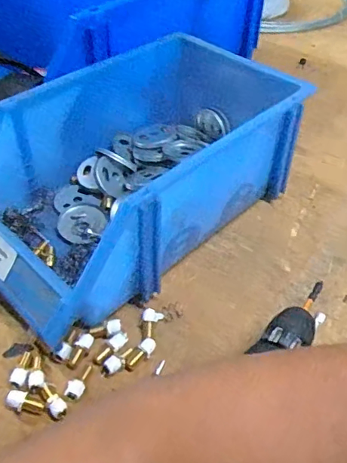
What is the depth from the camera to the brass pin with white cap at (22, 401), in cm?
36.1
